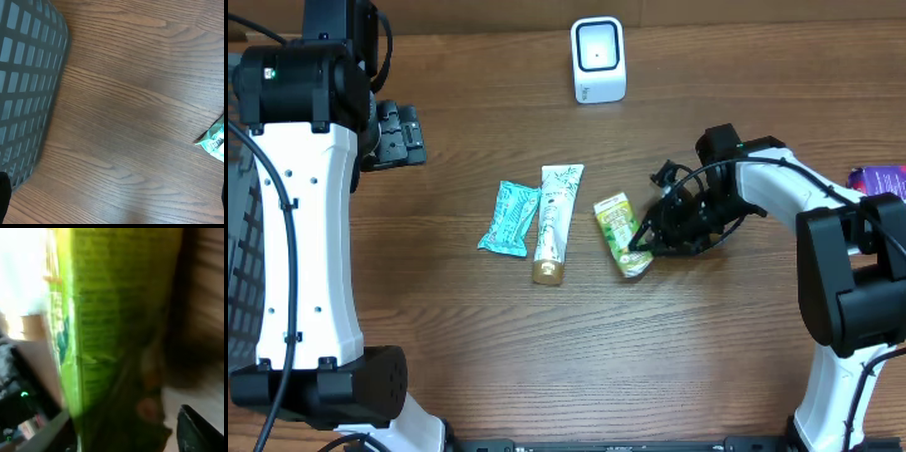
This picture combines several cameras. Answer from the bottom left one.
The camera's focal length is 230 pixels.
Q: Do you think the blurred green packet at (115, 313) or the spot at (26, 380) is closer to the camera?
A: the blurred green packet at (115, 313)
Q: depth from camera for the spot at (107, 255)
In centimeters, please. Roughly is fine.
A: 6 centimeters
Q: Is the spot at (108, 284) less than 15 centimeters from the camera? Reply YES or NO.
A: YES
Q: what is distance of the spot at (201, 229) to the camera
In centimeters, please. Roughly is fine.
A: 8 centimeters
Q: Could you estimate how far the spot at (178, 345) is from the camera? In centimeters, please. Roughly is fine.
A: 11 centimeters
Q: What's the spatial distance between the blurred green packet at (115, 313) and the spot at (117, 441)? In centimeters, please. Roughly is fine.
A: 5 centimeters
